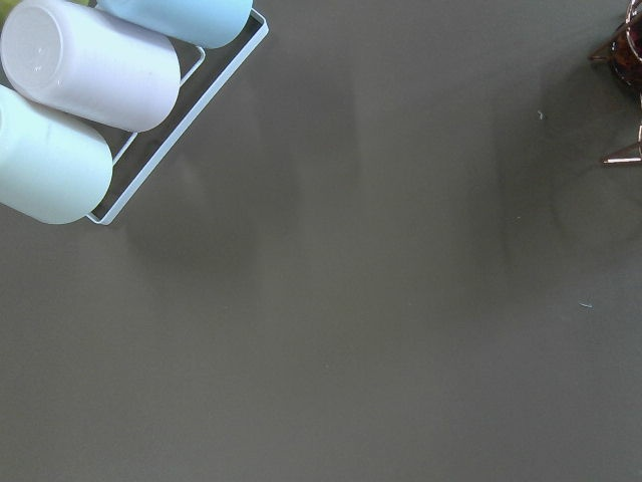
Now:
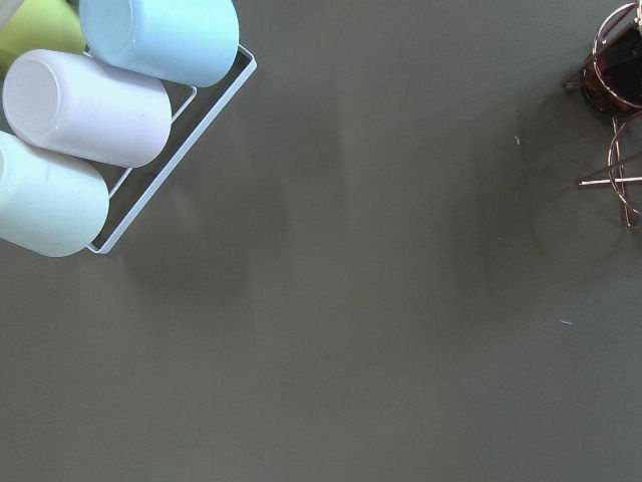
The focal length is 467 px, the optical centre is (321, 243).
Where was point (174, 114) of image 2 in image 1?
[182, 78]
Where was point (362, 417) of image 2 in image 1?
[371, 398]
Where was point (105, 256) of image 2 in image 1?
[107, 227]
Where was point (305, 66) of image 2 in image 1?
[319, 32]
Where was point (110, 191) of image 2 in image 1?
[114, 157]
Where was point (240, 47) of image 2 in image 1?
[252, 11]
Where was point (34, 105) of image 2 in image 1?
[34, 57]
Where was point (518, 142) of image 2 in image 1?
[541, 116]
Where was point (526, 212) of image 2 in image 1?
[547, 190]
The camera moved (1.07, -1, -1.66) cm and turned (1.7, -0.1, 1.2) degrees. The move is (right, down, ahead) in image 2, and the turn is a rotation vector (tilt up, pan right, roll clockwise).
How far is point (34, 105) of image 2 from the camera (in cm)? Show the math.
Match in image 1: (34, 57)
Lens distortion: small
With the camera's turn undone = (34, 57) rotated by (-1.7, 0.1, -1.2) degrees = (35, 79)
Parallax in y = 79 - 105 = -26 px
Pixels from centre = 79 - 243 = -164 px
Depth = (focal length · move down - pixels from centre · move ahead) / parallax = (467 · (-1) - (-164) · (-1.66)) / (-26) = (-467 - 272.24) / (-26) = -739.24 / (-26) = 28.4 cm
